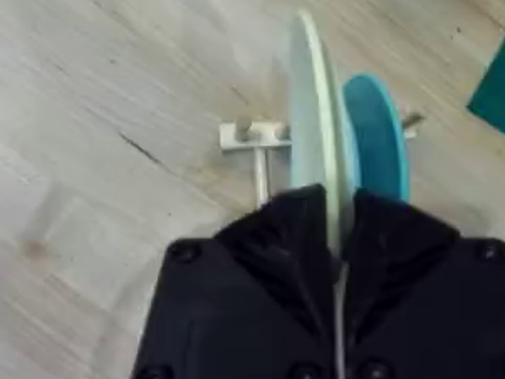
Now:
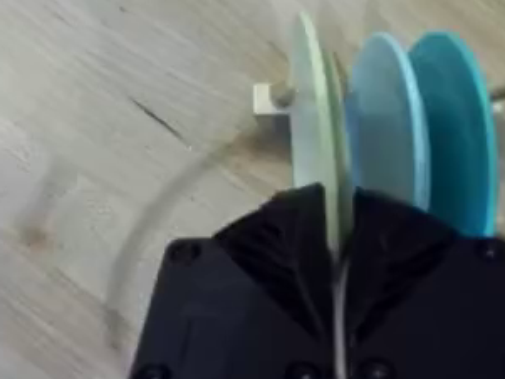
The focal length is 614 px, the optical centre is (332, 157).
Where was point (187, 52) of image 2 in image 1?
[165, 96]
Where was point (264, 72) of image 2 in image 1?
[228, 111]
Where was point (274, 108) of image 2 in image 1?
[236, 141]
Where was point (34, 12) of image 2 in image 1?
[39, 64]
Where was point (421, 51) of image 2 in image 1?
[350, 88]
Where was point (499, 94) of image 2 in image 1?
[408, 122]
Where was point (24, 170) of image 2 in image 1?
[27, 192]
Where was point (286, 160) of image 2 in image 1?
[250, 181]
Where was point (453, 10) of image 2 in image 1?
[376, 62]
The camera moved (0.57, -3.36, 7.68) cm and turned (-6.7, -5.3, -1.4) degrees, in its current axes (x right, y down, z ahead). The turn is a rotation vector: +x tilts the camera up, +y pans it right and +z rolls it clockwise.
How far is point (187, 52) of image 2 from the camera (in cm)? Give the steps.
Match in image 1: (165, 96)
Lens distortion: small
Without the rotation = (165, 96) rotated by (6.7, 5.3, 1.4) degrees = (225, 21)
Parallax in x = 225 − 187 = 38 px
Pixels from centre = 225 − 332 = -107 px
Depth = (focal length × move right − pixels from centre × move ahead) ÷ parallax = (614 × 0.57 − (-107) × 7.68) ÷ 38 = (349.98 − (-821.76)) ÷ 38 = 1171.74 ÷ 38 = 30.8 cm
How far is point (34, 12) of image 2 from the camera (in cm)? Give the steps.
Match in image 1: (39, 64)
Lens distortion: small
Without the rotation = (39, 64) rotated by (6.7, 5.3, 1.4) degrees = (103, -12)
Parallax in x = 103 − 34 = 69 px
Pixels from centre = 103 − 332 = -229 px
Depth = (focal length × move right − pixels from centre × move ahead) ÷ parallax = (614 × 0.57 − (-229) × 7.68) ÷ 69 = (349.98 − (-1758.72)) ÷ 69 = 2108.7 ÷ 69 = 30.6 cm
